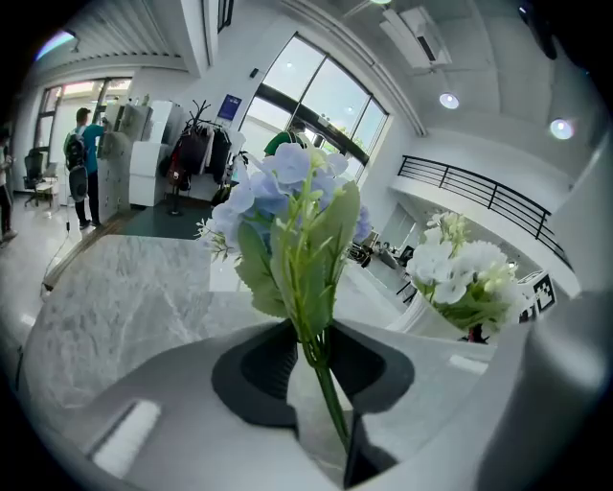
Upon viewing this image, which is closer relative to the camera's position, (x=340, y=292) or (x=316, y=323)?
(x=316, y=323)

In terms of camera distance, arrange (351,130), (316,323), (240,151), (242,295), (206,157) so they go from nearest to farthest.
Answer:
(316,323)
(242,295)
(206,157)
(240,151)
(351,130)

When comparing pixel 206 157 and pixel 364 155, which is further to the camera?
pixel 364 155

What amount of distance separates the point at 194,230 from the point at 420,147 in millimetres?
6396

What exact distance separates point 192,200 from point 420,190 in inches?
226.41

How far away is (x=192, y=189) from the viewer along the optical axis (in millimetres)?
2116

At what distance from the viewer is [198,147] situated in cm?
144.4

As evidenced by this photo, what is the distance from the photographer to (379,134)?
347.7 cm

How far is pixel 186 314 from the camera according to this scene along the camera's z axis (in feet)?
0.72

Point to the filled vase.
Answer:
[421,314]

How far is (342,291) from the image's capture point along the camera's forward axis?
1.721 feet

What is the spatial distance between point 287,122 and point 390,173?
3.55 metres

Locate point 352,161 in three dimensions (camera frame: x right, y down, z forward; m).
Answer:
(1.285, -2.468, 3.688)

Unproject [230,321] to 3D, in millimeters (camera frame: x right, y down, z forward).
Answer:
(-158, 151, 257)

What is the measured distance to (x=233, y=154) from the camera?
2132 mm

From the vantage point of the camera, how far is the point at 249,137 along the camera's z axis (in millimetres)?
2408

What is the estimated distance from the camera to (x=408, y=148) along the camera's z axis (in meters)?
3.86

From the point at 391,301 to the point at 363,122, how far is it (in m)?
4.70
